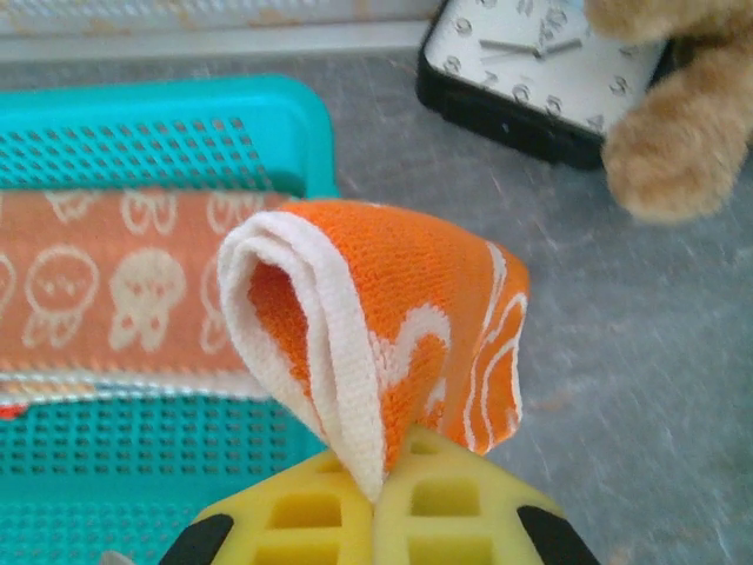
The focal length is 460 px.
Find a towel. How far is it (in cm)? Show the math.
Pixel: (111, 312)
Opposite edges: (143, 187), (143, 394)
Span in pixels = 394 - 187 = 207 px
Physical span: about 13.5 cm
Depth = focal length * physical span / span in pixels = 460 * 13.5 / 207 = 30.0 cm
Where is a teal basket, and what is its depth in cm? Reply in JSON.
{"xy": [100, 476], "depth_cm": 30.9}
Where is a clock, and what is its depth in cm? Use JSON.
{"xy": [519, 71], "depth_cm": 29.9}
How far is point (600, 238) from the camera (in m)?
0.310
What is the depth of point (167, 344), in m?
0.279
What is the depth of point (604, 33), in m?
0.251
